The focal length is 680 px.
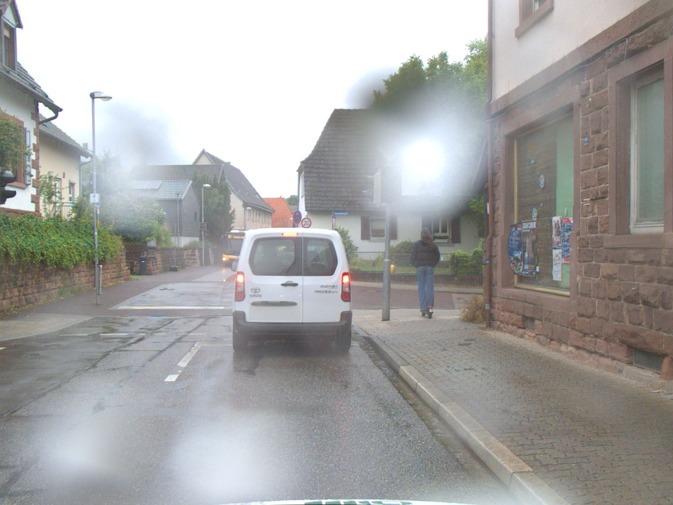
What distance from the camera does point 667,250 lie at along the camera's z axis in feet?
22.0

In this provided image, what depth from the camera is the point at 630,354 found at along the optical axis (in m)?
7.44

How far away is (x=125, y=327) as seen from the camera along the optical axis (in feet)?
43.3

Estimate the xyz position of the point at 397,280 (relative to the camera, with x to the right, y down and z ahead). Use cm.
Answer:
(253, 112, 2847)

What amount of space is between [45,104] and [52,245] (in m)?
6.88

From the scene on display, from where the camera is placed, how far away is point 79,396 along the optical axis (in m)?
6.95

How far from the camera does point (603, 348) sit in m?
8.00

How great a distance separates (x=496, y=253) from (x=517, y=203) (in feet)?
3.00

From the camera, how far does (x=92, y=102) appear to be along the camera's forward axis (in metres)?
22.7

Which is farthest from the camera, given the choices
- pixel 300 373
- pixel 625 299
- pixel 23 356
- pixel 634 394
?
pixel 23 356

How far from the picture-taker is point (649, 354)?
7.26 m

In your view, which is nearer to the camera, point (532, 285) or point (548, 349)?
point (548, 349)

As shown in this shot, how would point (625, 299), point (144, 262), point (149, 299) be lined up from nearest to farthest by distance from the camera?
point (625, 299)
point (149, 299)
point (144, 262)

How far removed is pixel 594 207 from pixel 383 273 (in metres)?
20.4

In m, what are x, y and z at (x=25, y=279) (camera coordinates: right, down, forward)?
(-7.72, 0.64, 16.74)

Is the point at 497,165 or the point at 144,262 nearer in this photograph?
the point at 497,165

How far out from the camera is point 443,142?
31.3 metres

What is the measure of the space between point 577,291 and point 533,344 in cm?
145

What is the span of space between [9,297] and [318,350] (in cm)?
936

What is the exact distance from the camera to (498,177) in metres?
11.7

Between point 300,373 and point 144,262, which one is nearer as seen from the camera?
point 300,373

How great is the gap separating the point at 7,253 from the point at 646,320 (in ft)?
45.6

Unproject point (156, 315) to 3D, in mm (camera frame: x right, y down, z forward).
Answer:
(-4287, 1441, 16106)
